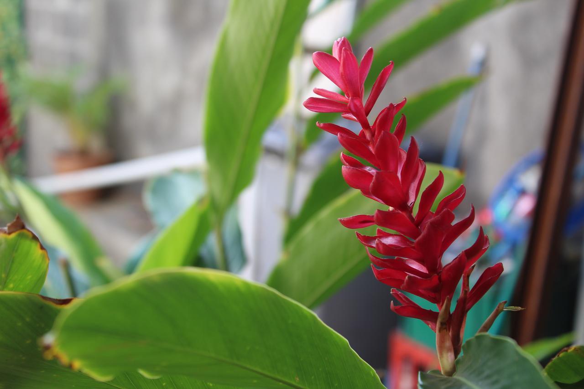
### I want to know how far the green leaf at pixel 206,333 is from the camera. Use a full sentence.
Measured from the camera, the green leaf at pixel 206,333 is 46.0 centimetres away.

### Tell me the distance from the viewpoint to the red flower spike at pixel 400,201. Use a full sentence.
The red flower spike at pixel 400,201 lies at roughly 44.7 centimetres from the camera.

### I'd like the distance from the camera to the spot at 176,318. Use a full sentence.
The distance from the camera to the spot at 176,318 is 45.0 centimetres.

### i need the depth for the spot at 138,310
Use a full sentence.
The camera sees the spot at 138,310 at a depth of 43.9 centimetres.

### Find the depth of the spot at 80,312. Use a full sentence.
The estimated depth of the spot at 80,312 from the camera is 42.4 centimetres.

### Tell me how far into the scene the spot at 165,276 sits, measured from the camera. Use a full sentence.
The distance from the camera to the spot at 165,276 comes out to 44.8 centimetres.

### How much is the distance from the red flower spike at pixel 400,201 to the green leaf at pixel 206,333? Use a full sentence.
The distance separating the red flower spike at pixel 400,201 and the green leaf at pixel 206,333 is roughly 12.9 centimetres.

